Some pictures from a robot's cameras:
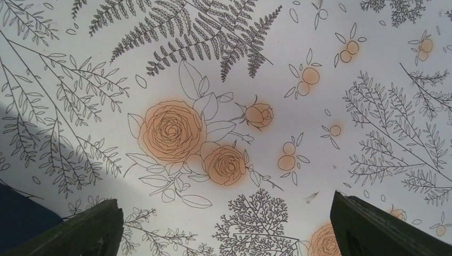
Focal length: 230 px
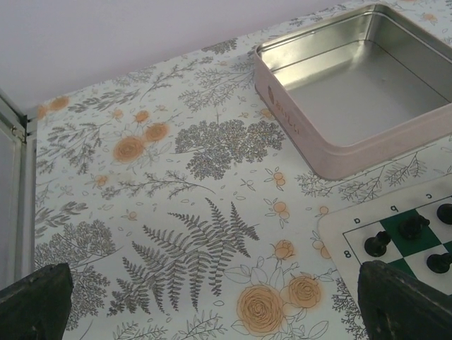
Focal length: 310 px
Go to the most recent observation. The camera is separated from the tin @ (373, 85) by 39.5 cm.
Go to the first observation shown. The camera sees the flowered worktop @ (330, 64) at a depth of 15.7 cm.
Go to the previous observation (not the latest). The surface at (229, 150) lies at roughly 15.1 cm from the camera.
